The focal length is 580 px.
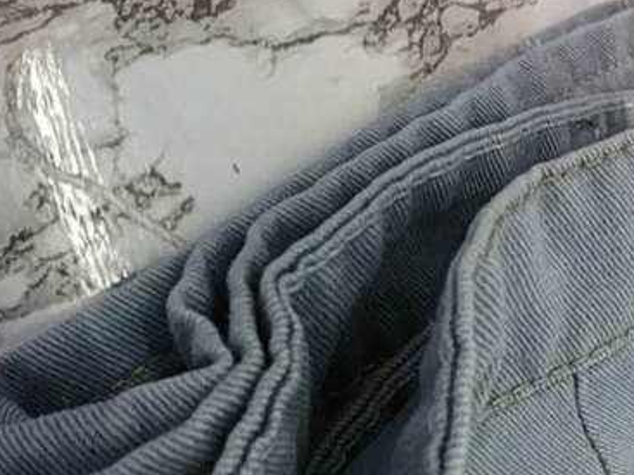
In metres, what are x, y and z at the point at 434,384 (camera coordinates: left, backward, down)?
(-0.017, -0.083, 0.022)

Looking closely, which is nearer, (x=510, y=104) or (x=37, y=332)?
(x=37, y=332)

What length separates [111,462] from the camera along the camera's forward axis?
7.9 centimetres

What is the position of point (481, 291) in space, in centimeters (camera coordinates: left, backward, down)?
(-2.6, -9.0, 0.9)

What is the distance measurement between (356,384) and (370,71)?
67 mm

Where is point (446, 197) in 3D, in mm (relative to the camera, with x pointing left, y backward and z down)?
(-25, -109, -7)

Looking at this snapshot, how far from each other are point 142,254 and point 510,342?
0.07 meters

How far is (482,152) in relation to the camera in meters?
0.11

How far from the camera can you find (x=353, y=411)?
10.6 cm

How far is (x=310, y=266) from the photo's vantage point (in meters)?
0.10

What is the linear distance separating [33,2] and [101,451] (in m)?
0.08

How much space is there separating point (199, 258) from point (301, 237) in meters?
0.02

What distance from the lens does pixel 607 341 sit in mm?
103

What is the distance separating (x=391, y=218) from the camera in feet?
0.34

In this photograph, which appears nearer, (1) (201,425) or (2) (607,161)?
(1) (201,425)

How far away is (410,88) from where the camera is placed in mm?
130

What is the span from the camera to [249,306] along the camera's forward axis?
0.304 feet

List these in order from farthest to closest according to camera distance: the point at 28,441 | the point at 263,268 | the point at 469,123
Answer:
the point at 469,123 → the point at 263,268 → the point at 28,441

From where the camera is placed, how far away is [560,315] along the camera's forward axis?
98mm

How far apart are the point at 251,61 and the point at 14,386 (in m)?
0.07

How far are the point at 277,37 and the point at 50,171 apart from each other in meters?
0.05

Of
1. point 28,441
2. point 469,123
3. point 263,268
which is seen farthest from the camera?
point 469,123

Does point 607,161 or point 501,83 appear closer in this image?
point 607,161
